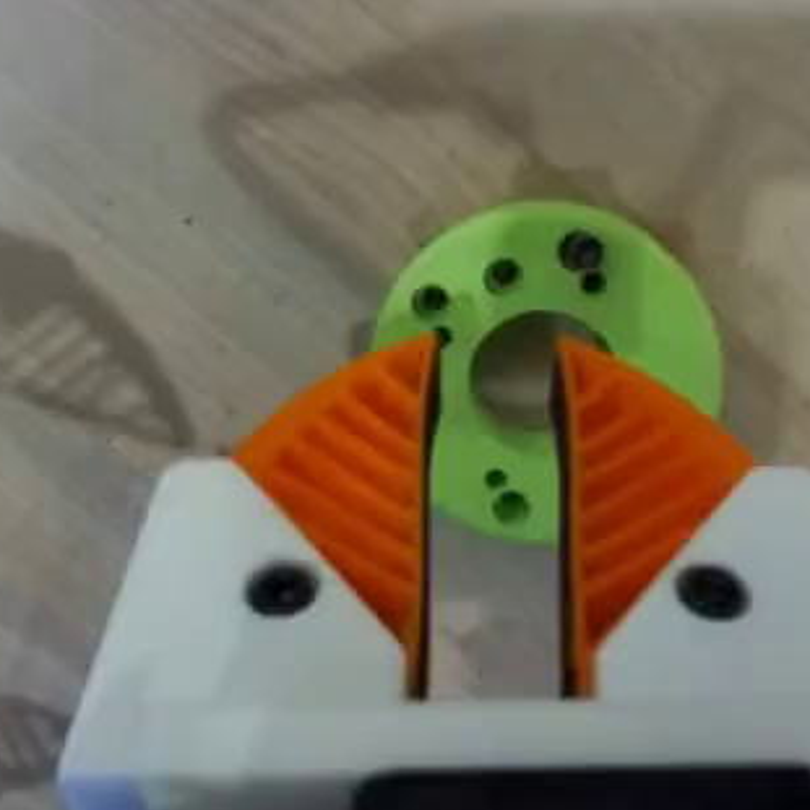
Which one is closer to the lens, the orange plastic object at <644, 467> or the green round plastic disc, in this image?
the orange plastic object

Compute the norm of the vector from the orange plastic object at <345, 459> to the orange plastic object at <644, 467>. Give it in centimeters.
4.3 centimetres

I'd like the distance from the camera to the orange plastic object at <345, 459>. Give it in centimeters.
13.7 centimetres

